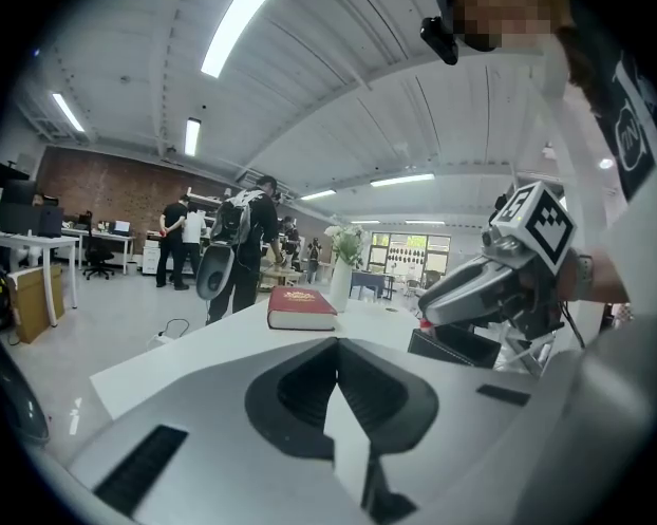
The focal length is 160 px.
the point at x=246, y=286 depth (from camera): 1.31 meters
distance the point at x=203, y=213 to the point at x=266, y=237: 3.23 meters
viewer distance to the point at x=399, y=183: 3.22 meters
depth to the point at x=266, y=237: 1.36 meters
